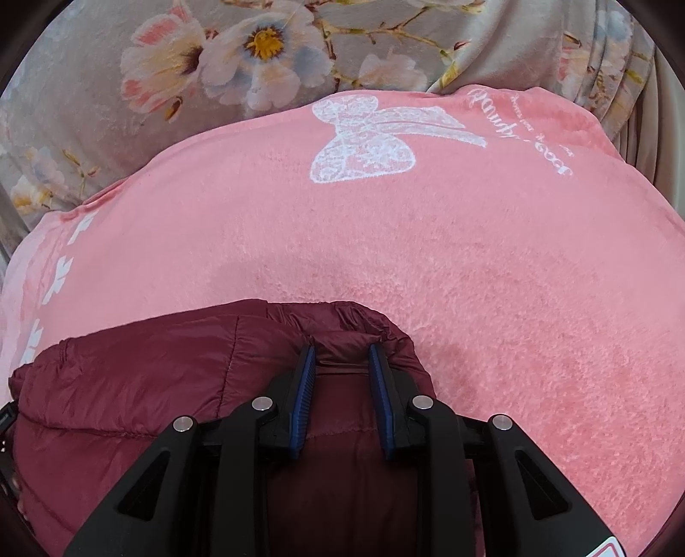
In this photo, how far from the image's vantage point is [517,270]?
0.141 metres

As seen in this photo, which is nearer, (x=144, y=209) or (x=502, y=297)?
(x=502, y=297)

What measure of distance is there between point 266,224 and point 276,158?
0.393ft

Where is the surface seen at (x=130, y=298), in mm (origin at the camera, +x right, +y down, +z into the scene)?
(-209, 10, 198)

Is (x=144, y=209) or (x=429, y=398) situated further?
(x=144, y=209)

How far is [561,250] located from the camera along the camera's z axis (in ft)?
0.474

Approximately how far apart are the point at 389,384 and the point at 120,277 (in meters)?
0.311

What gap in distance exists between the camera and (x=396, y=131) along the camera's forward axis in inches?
10.81

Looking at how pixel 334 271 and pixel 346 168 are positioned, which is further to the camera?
pixel 346 168

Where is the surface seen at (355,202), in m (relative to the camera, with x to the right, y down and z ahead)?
(0.010, -0.070, 0.209)

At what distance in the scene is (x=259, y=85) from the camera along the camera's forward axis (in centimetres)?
34.3

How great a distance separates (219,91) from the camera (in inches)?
12.85

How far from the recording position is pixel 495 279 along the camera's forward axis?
0.459 ft

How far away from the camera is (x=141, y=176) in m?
0.347

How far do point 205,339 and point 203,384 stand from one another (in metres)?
0.023

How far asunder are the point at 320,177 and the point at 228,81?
308mm

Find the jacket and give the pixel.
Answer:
[129,386]

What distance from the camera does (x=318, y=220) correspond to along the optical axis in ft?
0.666
